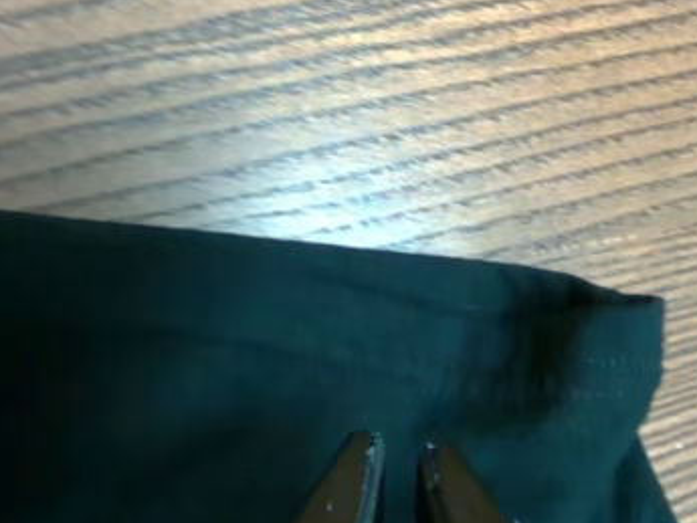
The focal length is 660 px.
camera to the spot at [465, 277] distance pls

~14.9 cm

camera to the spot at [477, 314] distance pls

~14.8 cm

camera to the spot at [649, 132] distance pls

~16.9 cm

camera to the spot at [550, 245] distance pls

~15.7 cm

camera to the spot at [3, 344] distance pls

~12.4 cm

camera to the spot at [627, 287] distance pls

~16.2 cm

